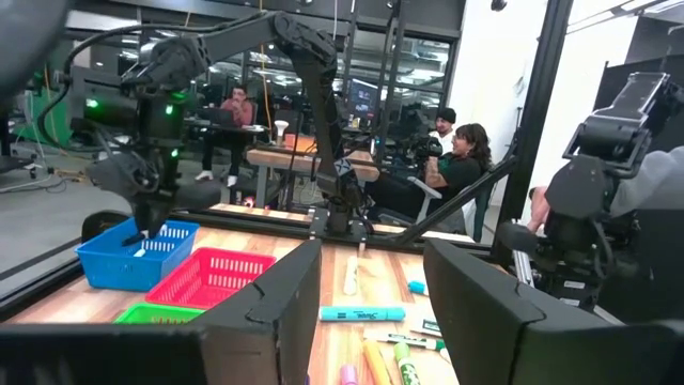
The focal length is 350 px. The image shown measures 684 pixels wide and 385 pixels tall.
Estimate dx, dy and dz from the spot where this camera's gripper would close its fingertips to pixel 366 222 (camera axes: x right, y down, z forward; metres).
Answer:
(0.039, 0.041, 0.669)

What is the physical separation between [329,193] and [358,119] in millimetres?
2649

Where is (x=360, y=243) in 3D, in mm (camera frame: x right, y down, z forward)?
(35, 99, 734)

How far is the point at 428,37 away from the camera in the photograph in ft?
11.839

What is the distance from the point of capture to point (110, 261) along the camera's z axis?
0.447 meters

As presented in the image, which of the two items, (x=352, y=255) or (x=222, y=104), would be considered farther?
(x=222, y=104)

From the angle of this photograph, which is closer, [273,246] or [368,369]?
[368,369]

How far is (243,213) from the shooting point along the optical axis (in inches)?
32.39

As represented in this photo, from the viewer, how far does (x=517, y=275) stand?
69.2 cm

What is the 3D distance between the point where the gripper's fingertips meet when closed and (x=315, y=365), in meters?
0.323

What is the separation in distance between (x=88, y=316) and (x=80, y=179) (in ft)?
13.604

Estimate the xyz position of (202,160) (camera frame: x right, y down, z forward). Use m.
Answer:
(-1.552, -0.386, 3.787)

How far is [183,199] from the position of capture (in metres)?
0.474

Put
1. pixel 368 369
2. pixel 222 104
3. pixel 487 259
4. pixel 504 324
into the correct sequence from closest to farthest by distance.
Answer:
pixel 504 324
pixel 368 369
pixel 487 259
pixel 222 104

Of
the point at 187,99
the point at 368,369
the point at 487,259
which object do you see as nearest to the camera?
the point at 368,369

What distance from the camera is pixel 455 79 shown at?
11.788ft

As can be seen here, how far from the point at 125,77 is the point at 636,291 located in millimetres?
2829

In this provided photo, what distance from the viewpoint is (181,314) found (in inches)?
13.88

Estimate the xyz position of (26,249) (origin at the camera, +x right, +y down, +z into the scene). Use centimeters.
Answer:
(-208.1, 35.0, 224.3)

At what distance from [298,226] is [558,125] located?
3.650 m

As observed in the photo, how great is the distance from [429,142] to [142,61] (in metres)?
1.758

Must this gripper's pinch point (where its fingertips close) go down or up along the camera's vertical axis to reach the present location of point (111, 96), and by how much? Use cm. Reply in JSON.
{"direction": "up", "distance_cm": 14.2}

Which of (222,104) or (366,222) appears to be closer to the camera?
(366,222)

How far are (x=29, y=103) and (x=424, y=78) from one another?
13.998ft

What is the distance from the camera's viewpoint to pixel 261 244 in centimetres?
69.6

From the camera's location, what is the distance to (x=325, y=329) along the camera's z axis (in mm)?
448

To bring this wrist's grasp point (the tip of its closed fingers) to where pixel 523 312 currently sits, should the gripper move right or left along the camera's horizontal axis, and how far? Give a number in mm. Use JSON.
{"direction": "right", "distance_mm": 22}
